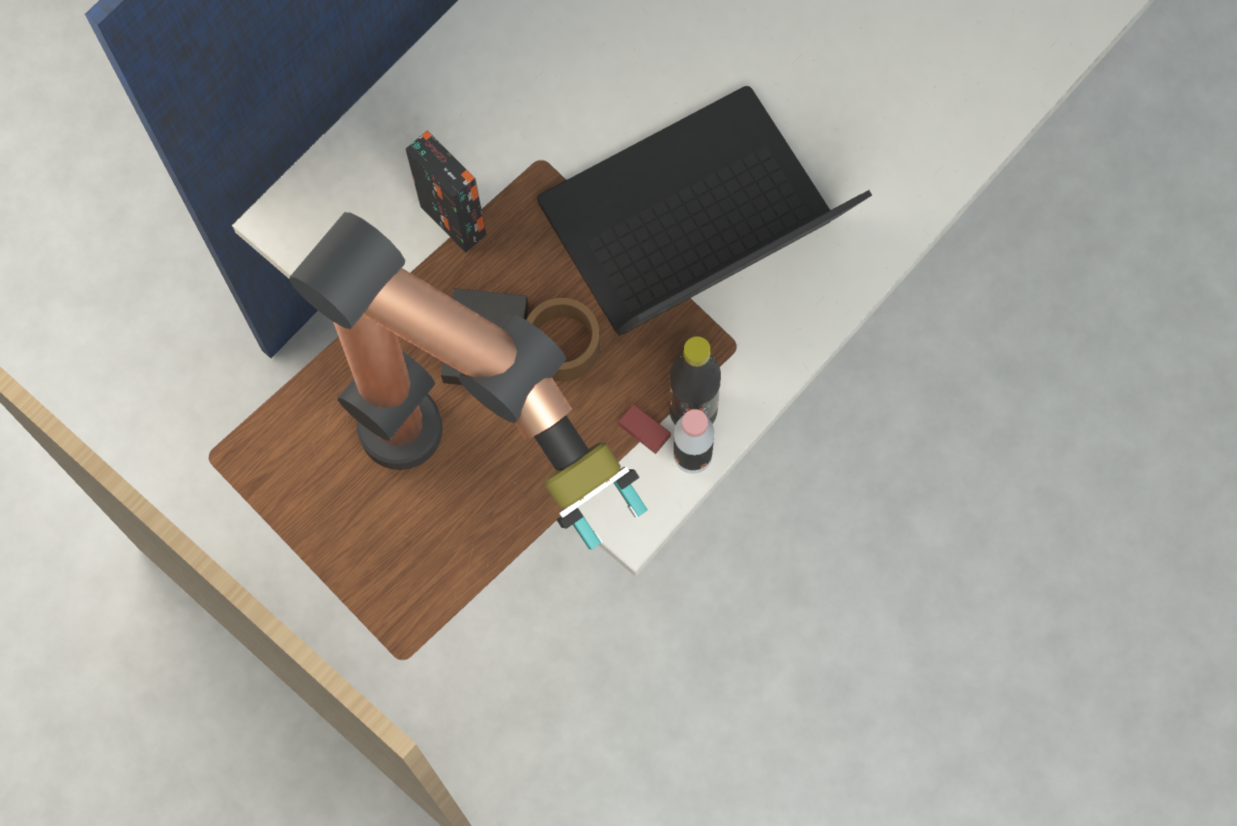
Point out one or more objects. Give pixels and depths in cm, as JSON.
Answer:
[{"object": "box", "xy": [446, 191], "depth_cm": 259.0}, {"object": "bottle", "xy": [693, 442], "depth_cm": 256.4}]

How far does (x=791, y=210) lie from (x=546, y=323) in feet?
1.125

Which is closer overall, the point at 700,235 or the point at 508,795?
the point at 700,235

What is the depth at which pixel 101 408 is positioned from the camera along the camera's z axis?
3.392 metres

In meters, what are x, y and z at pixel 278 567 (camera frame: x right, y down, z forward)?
(-0.517, 0.235, 3.313)

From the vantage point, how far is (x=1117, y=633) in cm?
326.5

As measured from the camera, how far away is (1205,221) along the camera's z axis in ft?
11.348

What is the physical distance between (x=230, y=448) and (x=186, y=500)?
691 millimetres

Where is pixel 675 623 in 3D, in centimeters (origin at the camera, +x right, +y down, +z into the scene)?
(8.5, 31.6, 327.9)

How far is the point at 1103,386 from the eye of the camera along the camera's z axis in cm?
338.0

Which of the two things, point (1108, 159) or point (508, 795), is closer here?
point (508, 795)

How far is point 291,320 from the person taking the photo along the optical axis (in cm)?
337.3

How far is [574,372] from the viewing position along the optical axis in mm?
2682

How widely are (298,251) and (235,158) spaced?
0.170 metres

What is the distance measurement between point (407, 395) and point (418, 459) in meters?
0.166

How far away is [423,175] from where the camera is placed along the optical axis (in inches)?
103.55

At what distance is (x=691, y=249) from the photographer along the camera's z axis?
2.744 metres

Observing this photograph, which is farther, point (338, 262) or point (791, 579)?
point (791, 579)
